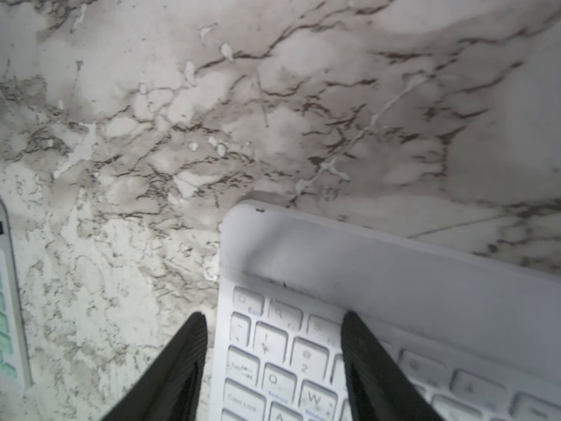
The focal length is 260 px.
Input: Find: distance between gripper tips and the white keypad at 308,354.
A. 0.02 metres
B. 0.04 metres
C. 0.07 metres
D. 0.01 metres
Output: A
